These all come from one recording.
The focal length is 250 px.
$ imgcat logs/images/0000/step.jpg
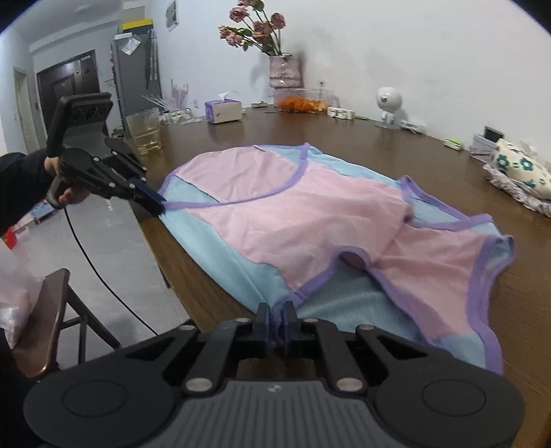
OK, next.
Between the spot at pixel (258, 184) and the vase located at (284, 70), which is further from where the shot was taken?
the vase located at (284, 70)
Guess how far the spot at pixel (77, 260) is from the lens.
151.1 cm
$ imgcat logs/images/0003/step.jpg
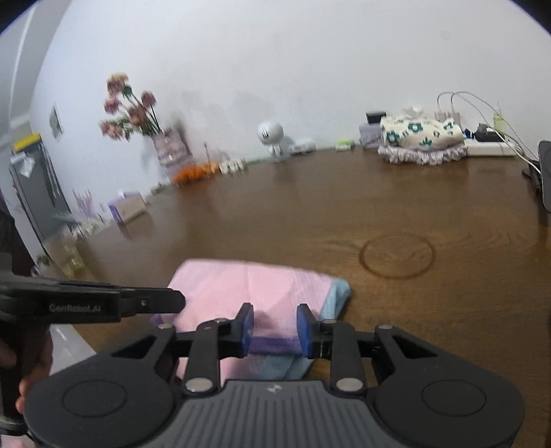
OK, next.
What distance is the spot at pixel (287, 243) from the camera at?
30.7 cm
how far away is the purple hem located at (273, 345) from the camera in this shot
14.1 cm
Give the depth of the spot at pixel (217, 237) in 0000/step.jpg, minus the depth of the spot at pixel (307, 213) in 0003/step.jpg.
-12.8 cm
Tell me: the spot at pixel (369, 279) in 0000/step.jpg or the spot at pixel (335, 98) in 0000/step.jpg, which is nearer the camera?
the spot at pixel (369, 279) in 0000/step.jpg
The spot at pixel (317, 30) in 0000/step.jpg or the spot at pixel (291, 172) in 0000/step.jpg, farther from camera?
the spot at pixel (317, 30) in 0000/step.jpg
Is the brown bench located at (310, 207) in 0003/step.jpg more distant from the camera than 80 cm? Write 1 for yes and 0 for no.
0
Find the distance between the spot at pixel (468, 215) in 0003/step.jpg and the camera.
24.4 cm
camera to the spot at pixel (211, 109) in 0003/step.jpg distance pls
88.1 cm
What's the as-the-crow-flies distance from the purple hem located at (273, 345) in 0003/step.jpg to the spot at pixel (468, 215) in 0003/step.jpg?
27.2 cm
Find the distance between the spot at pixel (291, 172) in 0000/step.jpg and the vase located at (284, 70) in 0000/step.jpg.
79.9 cm
